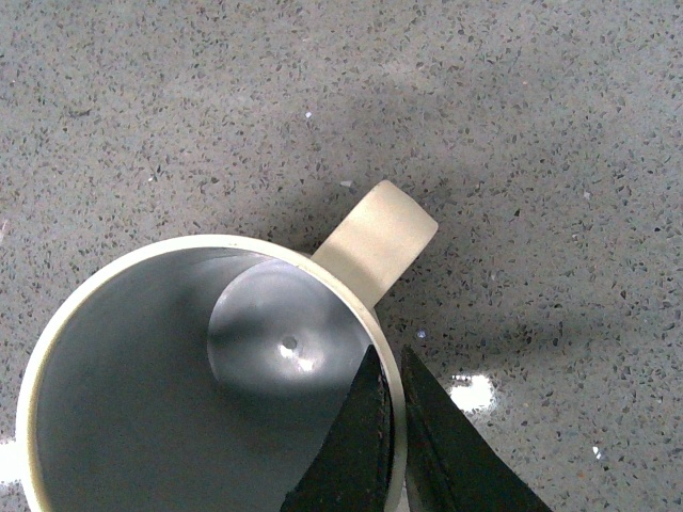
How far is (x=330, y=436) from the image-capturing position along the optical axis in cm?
7.0

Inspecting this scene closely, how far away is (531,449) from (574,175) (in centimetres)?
11.3

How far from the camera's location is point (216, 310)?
0.156m

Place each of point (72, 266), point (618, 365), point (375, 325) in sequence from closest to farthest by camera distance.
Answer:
point (375, 325), point (618, 365), point (72, 266)

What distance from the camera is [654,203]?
0.169 meters

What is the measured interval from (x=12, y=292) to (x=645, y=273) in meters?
0.277

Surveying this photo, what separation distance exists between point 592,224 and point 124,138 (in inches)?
8.22

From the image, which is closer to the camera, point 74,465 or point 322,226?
point 74,465

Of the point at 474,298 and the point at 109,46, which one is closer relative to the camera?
the point at 474,298

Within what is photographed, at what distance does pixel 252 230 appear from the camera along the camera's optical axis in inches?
7.34

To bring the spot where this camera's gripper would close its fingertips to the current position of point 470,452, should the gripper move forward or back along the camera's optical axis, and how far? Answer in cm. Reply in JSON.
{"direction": "back", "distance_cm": 3.3}

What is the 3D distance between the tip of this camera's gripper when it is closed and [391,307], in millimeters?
79

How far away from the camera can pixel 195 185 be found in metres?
0.191

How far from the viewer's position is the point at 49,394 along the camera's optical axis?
8.6 cm

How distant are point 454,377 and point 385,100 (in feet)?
0.396

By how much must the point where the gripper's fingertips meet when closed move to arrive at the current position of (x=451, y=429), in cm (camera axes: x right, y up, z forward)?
(1.1, -0.6, -2.9)

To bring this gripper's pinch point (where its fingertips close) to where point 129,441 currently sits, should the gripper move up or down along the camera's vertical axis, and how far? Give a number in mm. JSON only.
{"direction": "down", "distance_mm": 23}

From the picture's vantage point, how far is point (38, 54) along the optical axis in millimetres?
204

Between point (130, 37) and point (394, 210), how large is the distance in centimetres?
17.4

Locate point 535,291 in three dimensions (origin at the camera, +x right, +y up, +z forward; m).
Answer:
(0.079, -0.013, 0.172)

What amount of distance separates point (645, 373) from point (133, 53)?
26.2cm

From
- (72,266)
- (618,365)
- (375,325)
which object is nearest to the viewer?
(375,325)

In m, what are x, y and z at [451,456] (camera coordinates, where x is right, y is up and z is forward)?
(0.017, -0.031, 0.066)

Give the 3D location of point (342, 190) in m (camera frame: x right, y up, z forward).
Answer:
(0.000, 0.030, 0.184)

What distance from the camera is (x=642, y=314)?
16.7 centimetres

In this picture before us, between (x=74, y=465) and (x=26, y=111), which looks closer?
(x=74, y=465)

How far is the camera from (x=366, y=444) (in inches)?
2.69
